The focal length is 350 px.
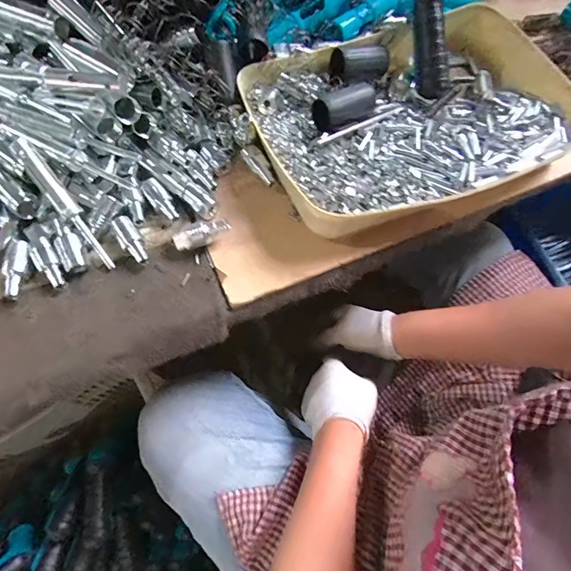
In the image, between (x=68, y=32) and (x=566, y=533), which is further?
(x=68, y=32)

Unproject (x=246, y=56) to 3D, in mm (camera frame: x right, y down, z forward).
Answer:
(-43, -250, 381)

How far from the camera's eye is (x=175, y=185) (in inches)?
14.08

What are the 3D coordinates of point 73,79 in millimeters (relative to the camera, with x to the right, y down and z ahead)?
(-194, -189, 324)

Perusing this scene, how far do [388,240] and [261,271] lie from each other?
131mm

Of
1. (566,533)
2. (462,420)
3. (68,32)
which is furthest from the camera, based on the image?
(68,32)

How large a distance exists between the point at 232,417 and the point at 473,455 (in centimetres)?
26.1

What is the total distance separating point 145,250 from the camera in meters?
0.337

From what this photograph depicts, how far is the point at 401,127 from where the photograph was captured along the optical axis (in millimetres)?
363

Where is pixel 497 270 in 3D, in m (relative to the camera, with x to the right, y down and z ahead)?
(0.289, -0.021, 0.475)

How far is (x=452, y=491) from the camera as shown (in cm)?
24.1

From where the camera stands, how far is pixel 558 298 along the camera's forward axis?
331 millimetres

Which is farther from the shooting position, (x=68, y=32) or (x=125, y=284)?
(x=68, y=32)

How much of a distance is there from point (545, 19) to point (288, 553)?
0.701 m

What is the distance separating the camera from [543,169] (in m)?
0.352

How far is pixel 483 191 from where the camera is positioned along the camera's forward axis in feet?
1.077

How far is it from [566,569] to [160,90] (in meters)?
0.469

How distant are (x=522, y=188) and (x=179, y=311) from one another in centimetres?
36.9

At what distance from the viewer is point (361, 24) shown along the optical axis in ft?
1.361

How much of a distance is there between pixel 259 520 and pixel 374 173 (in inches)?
14.02

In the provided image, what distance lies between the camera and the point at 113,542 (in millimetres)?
525

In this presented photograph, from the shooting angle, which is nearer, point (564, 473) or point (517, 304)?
point (564, 473)

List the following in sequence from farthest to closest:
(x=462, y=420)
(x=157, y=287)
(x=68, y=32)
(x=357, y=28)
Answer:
(x=357, y=28) > (x=68, y=32) > (x=157, y=287) > (x=462, y=420)
